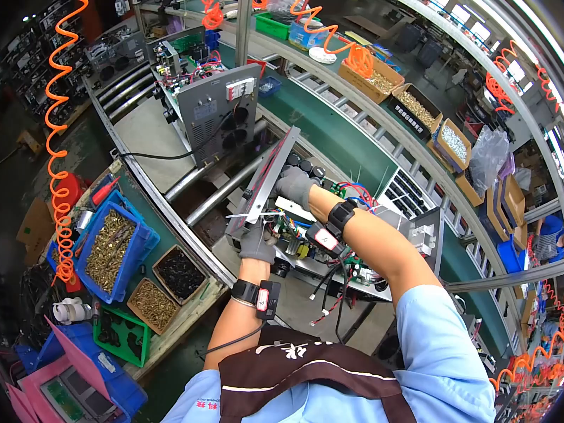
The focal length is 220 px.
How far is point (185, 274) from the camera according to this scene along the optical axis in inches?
26.87

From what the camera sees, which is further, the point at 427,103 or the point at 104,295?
the point at 427,103

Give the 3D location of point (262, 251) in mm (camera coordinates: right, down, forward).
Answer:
(-36, 75, 407)

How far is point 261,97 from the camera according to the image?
1.08 meters

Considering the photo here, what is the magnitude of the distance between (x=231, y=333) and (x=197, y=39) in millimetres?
1089

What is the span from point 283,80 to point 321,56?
0.54 meters

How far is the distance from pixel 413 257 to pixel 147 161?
1.02m

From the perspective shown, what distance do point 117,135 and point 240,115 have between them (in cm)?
71.6

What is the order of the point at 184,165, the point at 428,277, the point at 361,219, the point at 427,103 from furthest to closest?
the point at 184,165, the point at 427,103, the point at 361,219, the point at 428,277

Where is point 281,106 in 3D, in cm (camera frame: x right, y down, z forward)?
(-0.3, -55.9, 106.2)

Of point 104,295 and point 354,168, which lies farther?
point 354,168

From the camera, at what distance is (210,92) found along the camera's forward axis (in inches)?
20.90

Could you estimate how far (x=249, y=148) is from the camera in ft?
5.48

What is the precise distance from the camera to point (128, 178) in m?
0.76

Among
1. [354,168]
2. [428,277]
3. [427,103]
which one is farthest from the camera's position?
[354,168]

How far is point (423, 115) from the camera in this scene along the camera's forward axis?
616 mm

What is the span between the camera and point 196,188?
4.718 feet

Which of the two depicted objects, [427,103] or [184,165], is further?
[184,165]

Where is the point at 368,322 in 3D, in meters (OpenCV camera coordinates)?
(0.351, 0.443, 0.740)

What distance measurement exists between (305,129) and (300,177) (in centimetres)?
71.9

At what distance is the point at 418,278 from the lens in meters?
0.26

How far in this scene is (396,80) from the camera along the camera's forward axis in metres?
0.65

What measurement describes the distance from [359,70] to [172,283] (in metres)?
0.96
